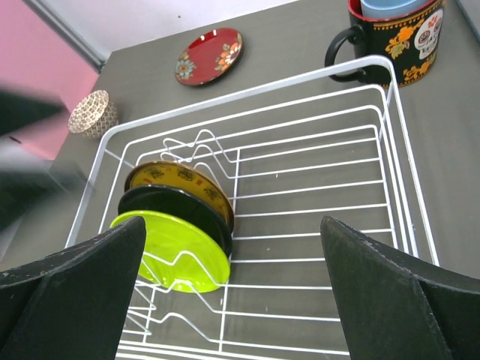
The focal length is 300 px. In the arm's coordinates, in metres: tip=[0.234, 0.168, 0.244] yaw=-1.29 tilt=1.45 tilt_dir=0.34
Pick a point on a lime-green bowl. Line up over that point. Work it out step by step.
Lime-green bowl: at (176, 255)
Where the gripper would land: (322, 301)
Gap right in the image ≈ -0.144 m
Gap up in the image ≈ 0.048 m
Image right, in the arm's axes = (cos(yaw), sin(yaw)) = (cos(-1.29), sin(-1.29)) = (0.277, -0.961)
Image up, in the arm's axes = (-sin(yaw), cos(yaw)) = (0.961, 0.277)
Move = gap right · image right + gap up · image up = -0.144 · (0.277, -0.961) + 0.048 · (0.961, 0.277) = (0.006, 0.152) m
Target = tip + move = (0.234, 0.168) + (0.006, 0.152) = (0.240, 0.320) m
Distance to move = √(0.006² + 0.152²) = 0.152 m
Lined up to begin with (within 0.02 m)? 0.152 ≥ 0.02, so no
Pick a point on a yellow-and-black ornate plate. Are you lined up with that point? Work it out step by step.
Yellow-and-black ornate plate: at (180, 180)
Where the gripper would land: (322, 301)
Gap right in the image ≈ -0.133 m
Gap up in the image ≈ 0.134 m
Image right, in the arm's axes = (cos(yaw), sin(yaw)) = (cos(-1.29), sin(-1.29)) = (0.277, -0.961)
Image up, in the arm's axes = (-sin(yaw), cos(yaw)) = (0.961, 0.277)
Move = gap right · image right + gap up · image up = -0.133 · (0.277, -0.961) + 0.134 · (0.961, 0.277) = (0.092, 0.165) m
Target = tip + move = (0.234, 0.168) + (0.092, 0.165) = (0.326, 0.333) m
Distance to move = √(0.092² + 0.165²) = 0.189 m
Lined up (within 0.02 m)? 0.189 ≥ 0.02, so no
